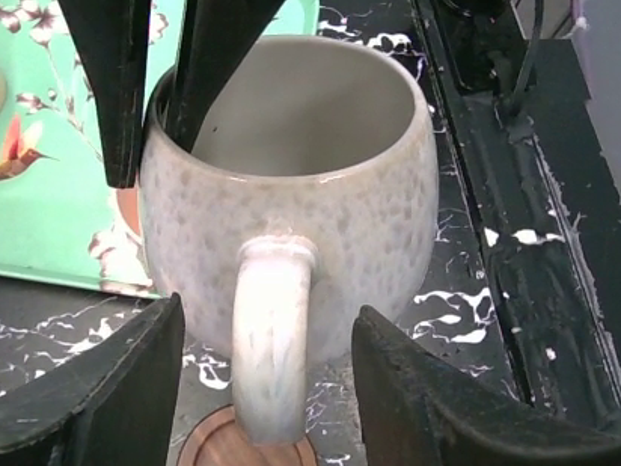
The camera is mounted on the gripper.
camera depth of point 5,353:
37.7 cm.
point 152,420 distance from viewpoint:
10.9 cm.
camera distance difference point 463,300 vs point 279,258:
29.8 cm.
